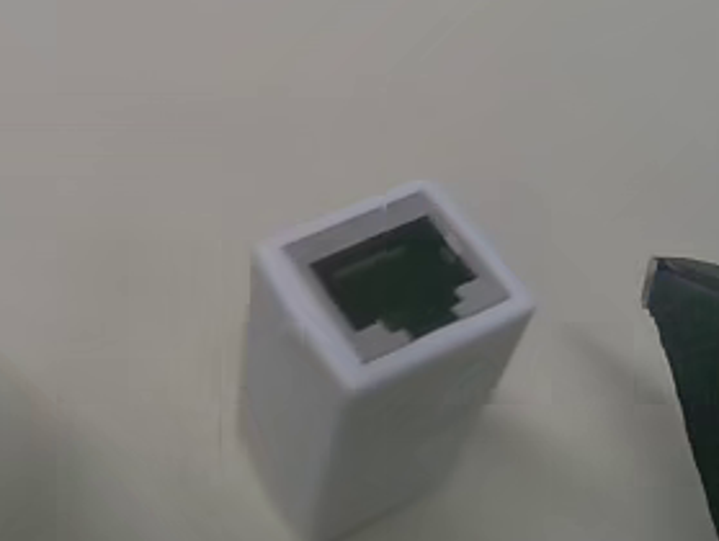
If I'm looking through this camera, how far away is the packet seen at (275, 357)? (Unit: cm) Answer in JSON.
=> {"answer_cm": null}
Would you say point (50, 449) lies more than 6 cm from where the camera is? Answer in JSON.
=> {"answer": true}
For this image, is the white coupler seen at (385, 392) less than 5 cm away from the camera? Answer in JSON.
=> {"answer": false}
